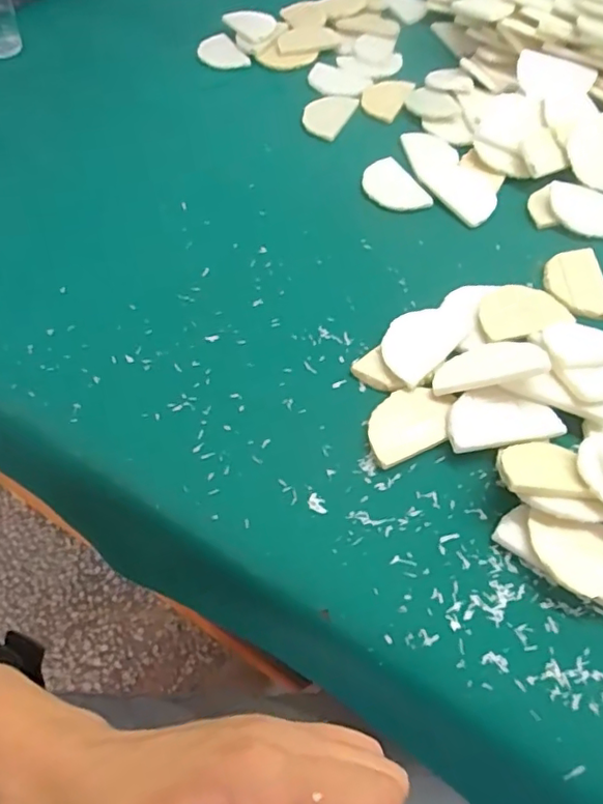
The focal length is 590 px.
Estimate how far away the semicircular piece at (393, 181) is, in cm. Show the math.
Opposite edges: (372, 163), (420, 210)
Actual size ≈ 5.8 cm
Size in pixels = sqrt((420 - 372)^2 + (210 - 163)^2) = 67 px
Distance from the camera = focal length * actual size / size in pixels = 590 * 5.8 / 67 = 51.1 cm
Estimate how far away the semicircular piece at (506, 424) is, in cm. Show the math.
Opposite edges: (447, 437), (560, 418)
Actual size ≈ 7.1 cm
Size in pixels = sqrt((560 - 447)^2 + (437 - 418)^2) = 115 px
Distance from the camera = focal length * actual size / size in pixels = 590 * 7.1 / 115 = 36.4 cm
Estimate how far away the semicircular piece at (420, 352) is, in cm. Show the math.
Opposite edges: (392, 374), (458, 307)
Actual size ≈ 6.5 cm
Size in pixels = sqrt((458 - 392)^2 + (374 - 307)^2) = 94 px
Distance from the camera = focal length * actual size / size in pixels = 590 * 6.5 / 94 = 40.8 cm
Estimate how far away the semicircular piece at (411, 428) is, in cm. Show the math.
Opposite edges: (367, 428), (446, 428)
Actual size ≈ 4.9 cm
Size in pixels = 446 - 367 = 79 px
Distance from the camera = focal length * actual size / size in pixels = 590 * 4.9 / 79 = 36.6 cm
